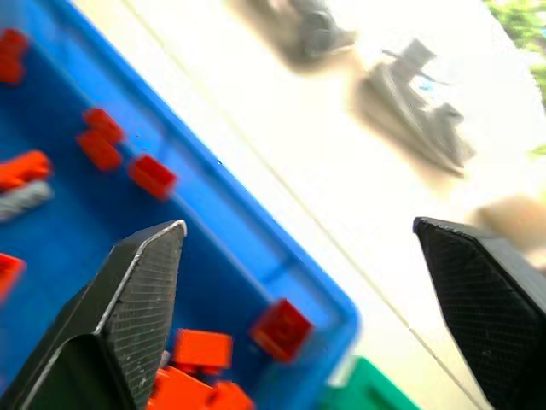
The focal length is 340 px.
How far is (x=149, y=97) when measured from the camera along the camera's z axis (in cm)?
20.9

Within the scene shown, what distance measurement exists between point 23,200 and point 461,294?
228mm

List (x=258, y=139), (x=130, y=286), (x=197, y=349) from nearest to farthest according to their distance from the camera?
(x=130, y=286)
(x=197, y=349)
(x=258, y=139)

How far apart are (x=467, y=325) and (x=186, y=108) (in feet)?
0.916

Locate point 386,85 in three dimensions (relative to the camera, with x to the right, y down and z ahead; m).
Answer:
(0.144, -0.145, 0.410)

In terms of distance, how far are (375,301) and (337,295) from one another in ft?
0.324

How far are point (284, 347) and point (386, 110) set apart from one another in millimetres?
311

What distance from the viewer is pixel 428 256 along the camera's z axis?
0.096 m

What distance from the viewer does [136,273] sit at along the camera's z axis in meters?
0.068

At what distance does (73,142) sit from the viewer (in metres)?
0.236

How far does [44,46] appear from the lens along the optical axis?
25.3 centimetres

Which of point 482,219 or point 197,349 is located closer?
point 197,349

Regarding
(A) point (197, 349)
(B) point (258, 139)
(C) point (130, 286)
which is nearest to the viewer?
(C) point (130, 286)

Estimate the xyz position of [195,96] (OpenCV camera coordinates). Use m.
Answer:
(-0.068, -0.101, 0.313)

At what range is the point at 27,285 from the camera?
0.613 feet

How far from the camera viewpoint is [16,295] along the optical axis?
18.3cm

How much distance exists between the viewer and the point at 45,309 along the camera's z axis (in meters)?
0.184

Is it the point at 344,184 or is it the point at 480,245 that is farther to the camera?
the point at 344,184

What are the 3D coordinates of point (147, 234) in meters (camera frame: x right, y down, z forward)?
(-0.029, 0.007, 0.081)

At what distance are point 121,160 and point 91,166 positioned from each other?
20mm

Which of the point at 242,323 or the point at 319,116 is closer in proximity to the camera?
the point at 242,323

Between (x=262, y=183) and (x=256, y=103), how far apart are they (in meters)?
0.091

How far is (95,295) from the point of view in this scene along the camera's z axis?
6.2 centimetres
